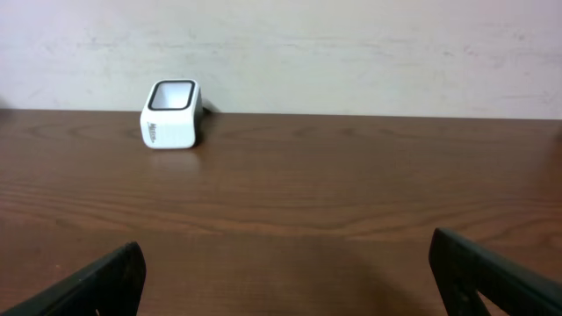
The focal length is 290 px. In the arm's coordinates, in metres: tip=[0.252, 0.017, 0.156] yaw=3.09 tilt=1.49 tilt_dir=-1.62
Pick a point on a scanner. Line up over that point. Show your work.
Scanner: pixel (169, 114)
Spot straight below the gripper: below the image
Offset right in the image ≈ -0.176 m
Offset up in the image ≈ 0.360 m
Image right, in the arm's axes = (cos(yaw), sin(yaw)) = (cos(3.09), sin(3.09)) = (-0.999, 0.052)
Image up, in the arm's axes = (-sin(yaw), cos(yaw)) = (-0.052, -0.999)
Move = offset right · image right + offset up · image up = -0.176 · (-0.999, 0.052) + 0.360 · (-0.052, -0.999) = (0.157, -0.369) m
Target = tip + move = (0.252, 0.017) + (0.157, -0.369) = (0.409, -0.352) m
Distance to move = √(0.157² + (-0.369)²) = 0.401 m
Lined up before moving (within 0.02 m)? 0.401 ≥ 0.02, so no
